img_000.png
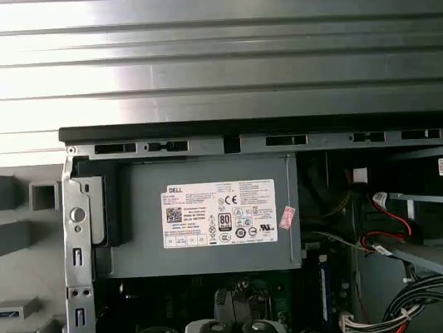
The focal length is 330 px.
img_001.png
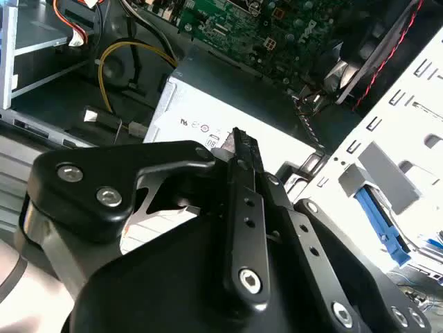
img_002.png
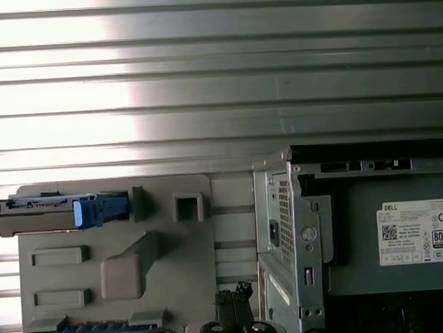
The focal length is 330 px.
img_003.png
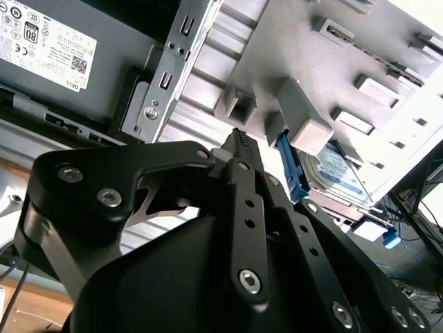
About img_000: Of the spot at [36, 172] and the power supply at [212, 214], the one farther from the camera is the spot at [36, 172].
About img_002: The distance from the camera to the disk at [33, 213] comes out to 215 millimetres.
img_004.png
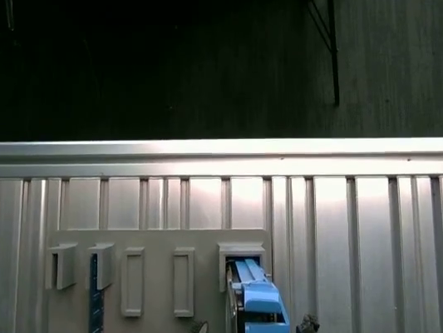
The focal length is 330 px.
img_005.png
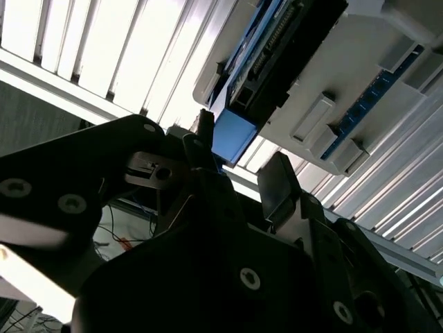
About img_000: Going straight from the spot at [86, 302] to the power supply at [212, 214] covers 97 millimetres.
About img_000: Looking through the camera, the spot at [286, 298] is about 358 millimetres away.
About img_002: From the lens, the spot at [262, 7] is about 387 millimetres away.
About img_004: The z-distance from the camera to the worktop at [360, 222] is 314 millimetres.
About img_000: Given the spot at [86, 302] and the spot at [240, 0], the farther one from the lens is the spot at [240, 0].
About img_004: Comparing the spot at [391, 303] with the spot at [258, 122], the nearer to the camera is the spot at [391, 303].
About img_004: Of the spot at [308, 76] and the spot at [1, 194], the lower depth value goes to the spot at [1, 194].
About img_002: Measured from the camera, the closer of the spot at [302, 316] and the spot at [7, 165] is the spot at [302, 316].
